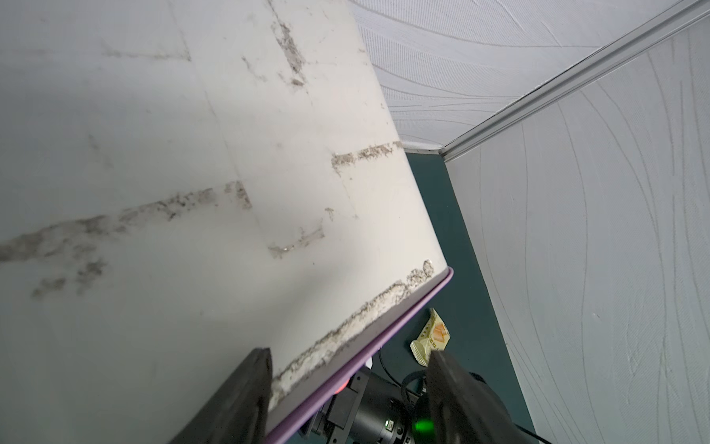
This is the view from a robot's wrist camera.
does point [607, 70] exceed 30cm in distance from the camera
yes
please estimate depth for point [193, 4]
[cm] Tell me briefly.
Roughly 11cm.
Is distance camera to point [262, 197] smaller than 22cm?
yes
